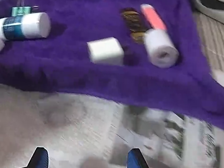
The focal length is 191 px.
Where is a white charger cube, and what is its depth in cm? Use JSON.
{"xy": [104, 50], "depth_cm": 17.8}
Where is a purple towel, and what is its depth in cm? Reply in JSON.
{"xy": [81, 76], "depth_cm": 16.6}
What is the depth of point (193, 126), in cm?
15.1
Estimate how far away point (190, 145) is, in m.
0.142
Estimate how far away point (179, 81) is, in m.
0.136
